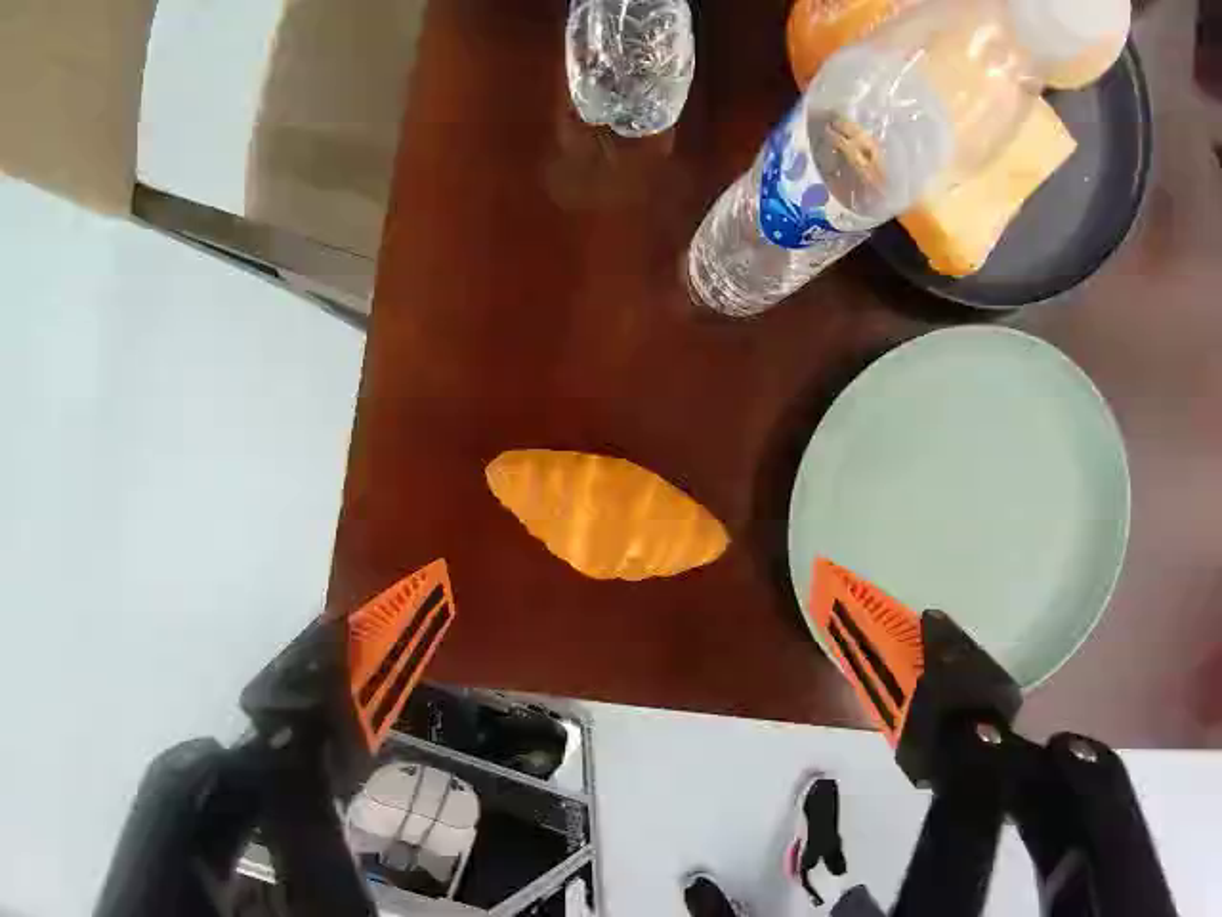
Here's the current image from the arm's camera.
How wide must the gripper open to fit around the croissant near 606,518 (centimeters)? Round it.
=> 7 cm
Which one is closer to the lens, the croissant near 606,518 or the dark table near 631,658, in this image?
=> The croissant
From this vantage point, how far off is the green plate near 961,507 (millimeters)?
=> 308 mm
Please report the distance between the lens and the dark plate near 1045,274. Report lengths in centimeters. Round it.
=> 30 cm
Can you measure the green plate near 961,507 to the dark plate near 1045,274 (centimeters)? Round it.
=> 17 cm
